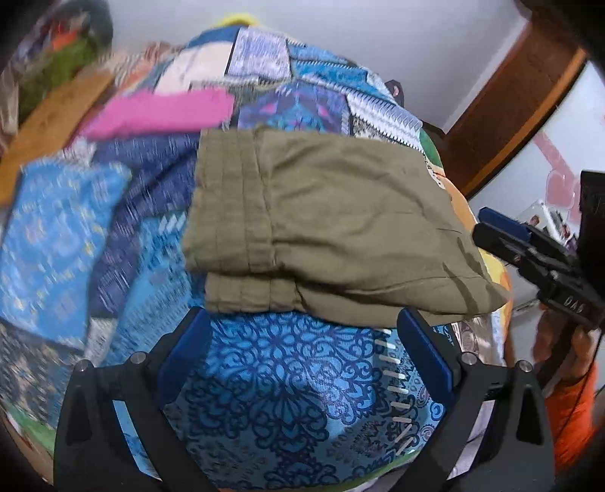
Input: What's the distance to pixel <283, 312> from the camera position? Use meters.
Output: 0.133 metres
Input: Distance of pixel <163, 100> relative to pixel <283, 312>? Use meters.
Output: 0.424 metres
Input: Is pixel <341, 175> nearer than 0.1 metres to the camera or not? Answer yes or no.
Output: No
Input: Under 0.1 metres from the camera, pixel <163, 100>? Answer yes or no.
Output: No
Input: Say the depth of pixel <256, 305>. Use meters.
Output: 0.125 metres
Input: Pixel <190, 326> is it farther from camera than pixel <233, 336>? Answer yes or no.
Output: No
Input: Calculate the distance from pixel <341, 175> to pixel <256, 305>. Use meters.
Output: 0.130 metres
